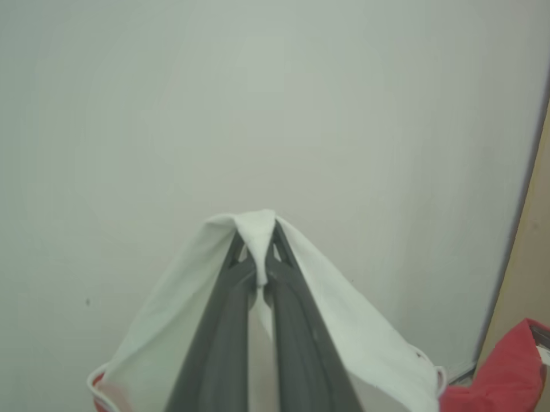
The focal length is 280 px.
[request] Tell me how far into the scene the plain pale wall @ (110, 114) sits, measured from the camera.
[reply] 34.7 cm
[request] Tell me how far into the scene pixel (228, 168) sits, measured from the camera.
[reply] 45.4 cm
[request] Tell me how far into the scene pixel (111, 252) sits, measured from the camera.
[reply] 37.6 cm
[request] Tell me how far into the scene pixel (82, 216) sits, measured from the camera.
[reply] 35.0 cm
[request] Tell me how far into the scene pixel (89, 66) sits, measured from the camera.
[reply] 32.5 cm
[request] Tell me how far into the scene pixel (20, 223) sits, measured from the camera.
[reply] 31.0 cm
